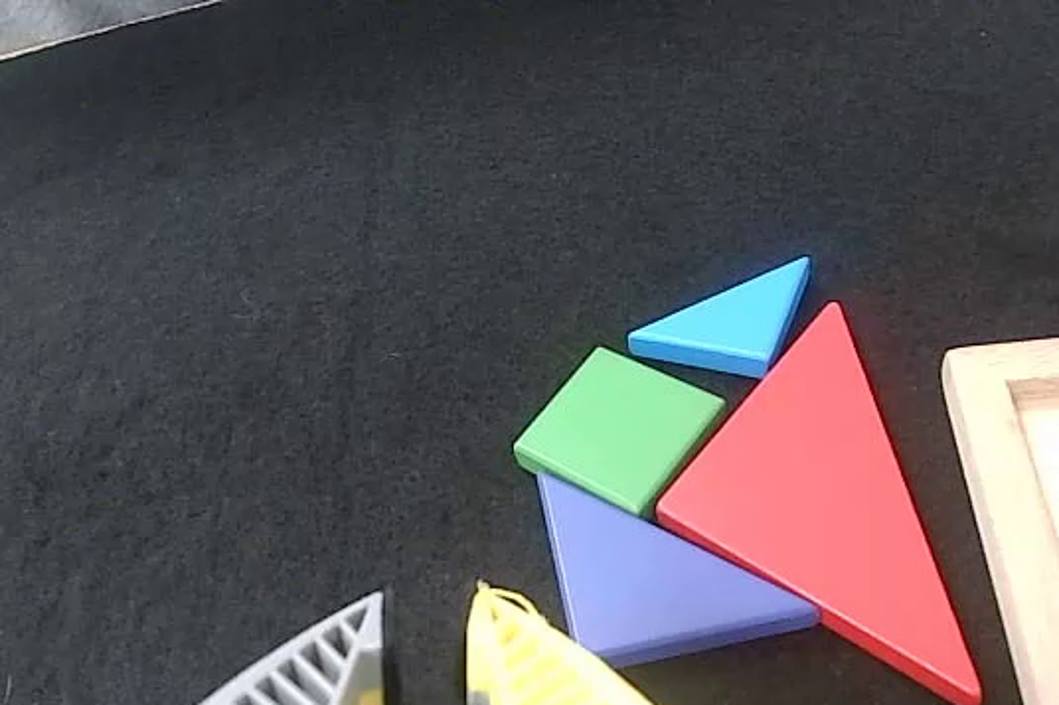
Pulling the small blue triangle at (732,330) toward the side edge of the photo it's farthest from: left or right?
Answer: Left
Suppose something hits the red triangle at (795,492) on the side opposite the green square at (623,423). Does the red triangle at (795,492) move left or right in the image?
Answer: Left
Sliding the red triangle at (795,492) straight sideways in the image until it meets the green square at (623,423), which direction would it travel: right or left?
Answer: Left
